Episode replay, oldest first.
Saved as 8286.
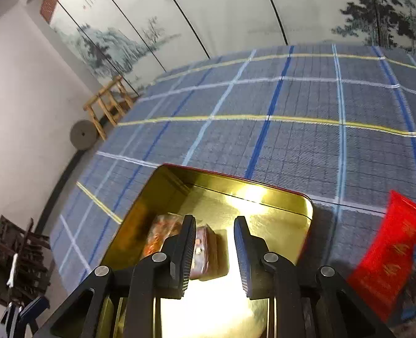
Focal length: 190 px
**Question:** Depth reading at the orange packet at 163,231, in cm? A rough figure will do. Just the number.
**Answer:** 20

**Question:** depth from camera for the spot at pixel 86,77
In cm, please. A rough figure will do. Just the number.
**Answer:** 232

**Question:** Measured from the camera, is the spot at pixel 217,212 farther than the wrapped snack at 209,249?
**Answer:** yes

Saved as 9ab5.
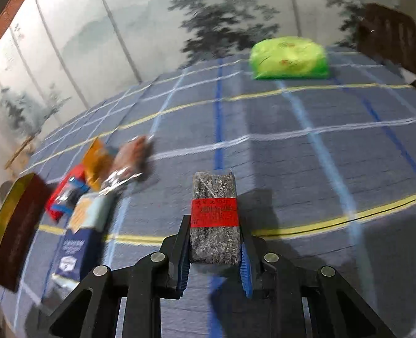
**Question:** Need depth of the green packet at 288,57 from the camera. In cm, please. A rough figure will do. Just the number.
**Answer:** 25

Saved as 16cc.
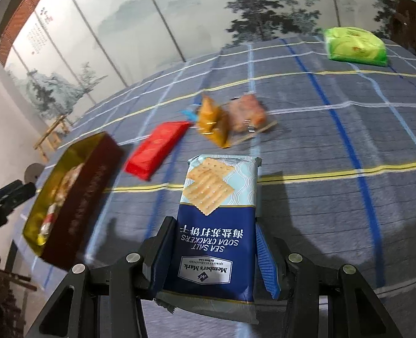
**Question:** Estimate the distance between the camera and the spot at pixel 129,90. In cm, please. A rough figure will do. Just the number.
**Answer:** 62

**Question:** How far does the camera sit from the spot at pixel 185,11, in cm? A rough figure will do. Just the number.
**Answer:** 78

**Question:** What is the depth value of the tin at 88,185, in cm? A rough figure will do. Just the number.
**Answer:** 25

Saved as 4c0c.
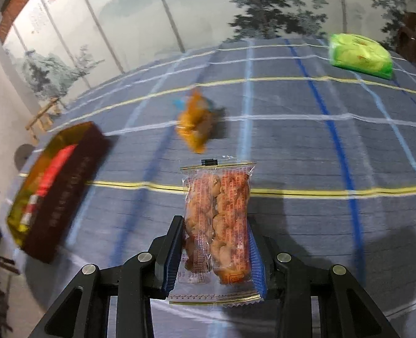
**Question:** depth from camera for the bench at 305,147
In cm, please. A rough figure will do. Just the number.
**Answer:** 18

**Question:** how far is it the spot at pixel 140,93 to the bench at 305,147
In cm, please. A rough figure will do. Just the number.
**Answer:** 38

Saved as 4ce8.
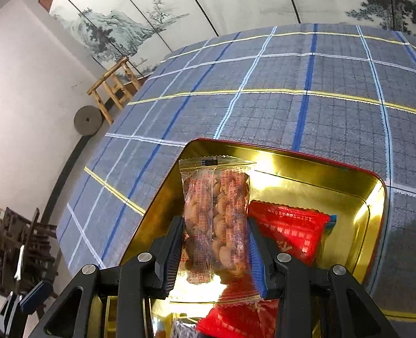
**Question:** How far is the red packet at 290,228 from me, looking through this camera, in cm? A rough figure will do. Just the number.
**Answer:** 11

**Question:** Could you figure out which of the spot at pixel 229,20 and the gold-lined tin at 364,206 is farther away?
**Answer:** spot at pixel 229,20

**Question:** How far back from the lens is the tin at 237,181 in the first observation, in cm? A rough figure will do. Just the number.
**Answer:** 16

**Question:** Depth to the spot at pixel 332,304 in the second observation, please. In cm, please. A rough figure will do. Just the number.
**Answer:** 4

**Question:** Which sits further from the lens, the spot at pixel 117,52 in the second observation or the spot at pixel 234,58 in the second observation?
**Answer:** spot at pixel 117,52 in the second observation

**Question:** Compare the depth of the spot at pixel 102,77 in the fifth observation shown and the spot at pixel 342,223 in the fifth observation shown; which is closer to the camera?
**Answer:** spot at pixel 342,223 in the fifth observation shown

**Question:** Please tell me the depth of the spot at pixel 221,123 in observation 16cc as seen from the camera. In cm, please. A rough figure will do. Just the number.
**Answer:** 22

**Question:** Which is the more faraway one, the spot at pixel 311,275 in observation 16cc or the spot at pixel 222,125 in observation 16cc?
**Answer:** spot at pixel 222,125 in observation 16cc

